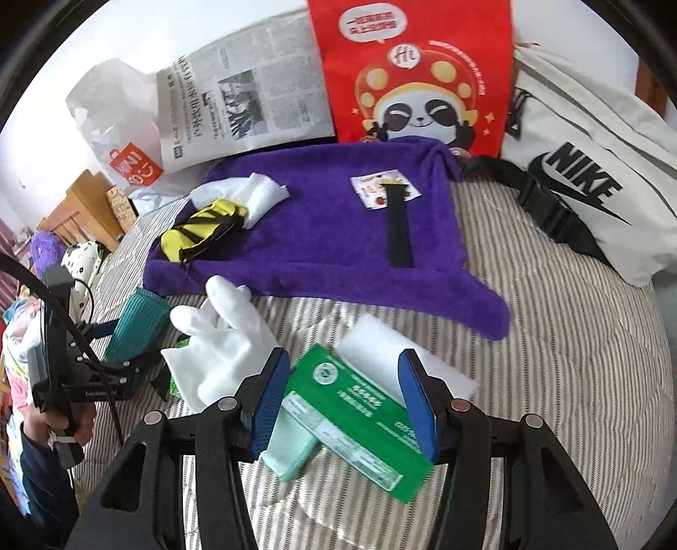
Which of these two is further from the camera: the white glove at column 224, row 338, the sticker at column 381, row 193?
The sticker is the more distant one.
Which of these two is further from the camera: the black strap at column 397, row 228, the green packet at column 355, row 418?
The black strap is the more distant one.
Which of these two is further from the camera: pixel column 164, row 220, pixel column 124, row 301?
Pixel column 164, row 220 is the more distant one.
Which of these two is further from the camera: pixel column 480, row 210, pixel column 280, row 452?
Pixel column 480, row 210 is the more distant one.
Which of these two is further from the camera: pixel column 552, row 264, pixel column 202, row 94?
Pixel column 202, row 94 is the more distant one.
